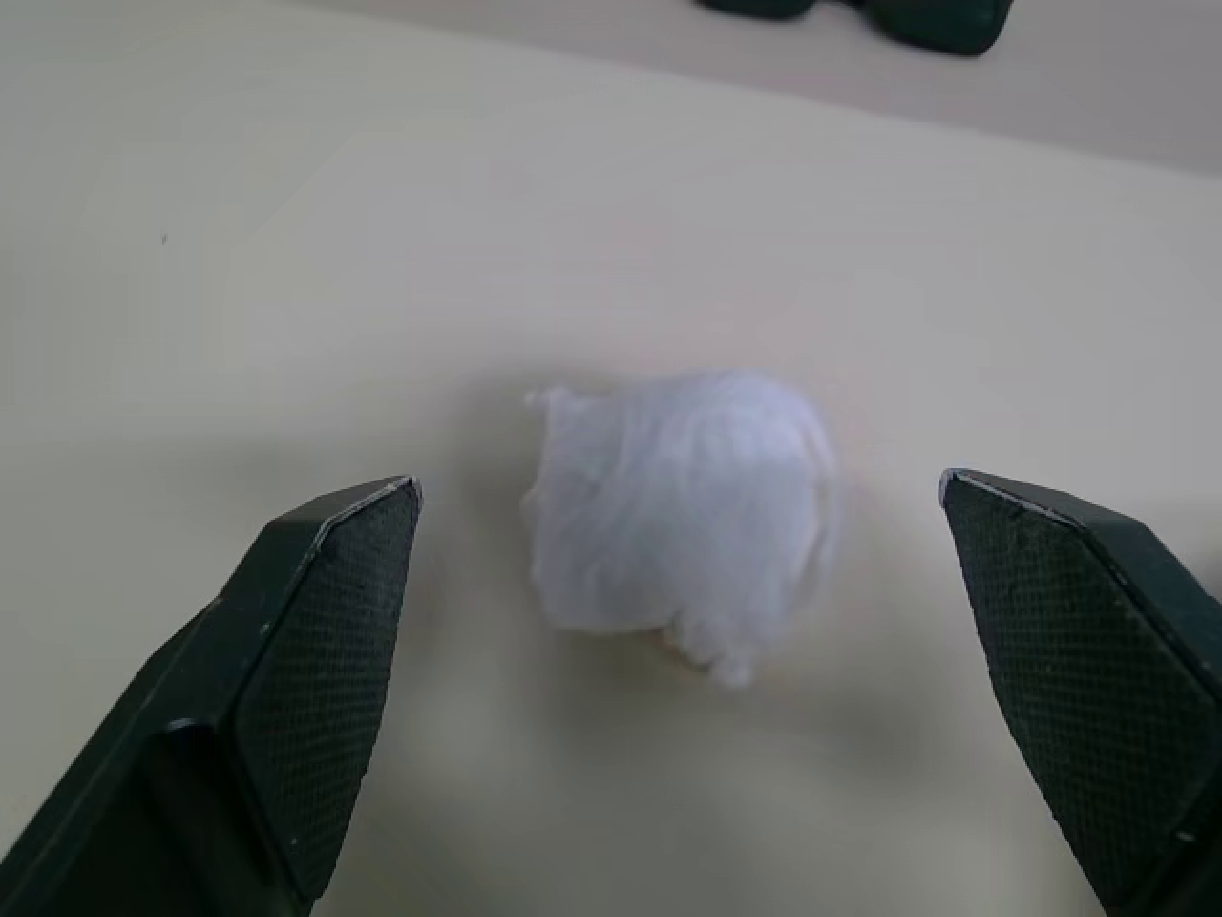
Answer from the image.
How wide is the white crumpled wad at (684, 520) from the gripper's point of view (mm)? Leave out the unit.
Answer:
47
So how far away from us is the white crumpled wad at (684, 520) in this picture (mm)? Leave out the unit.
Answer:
112
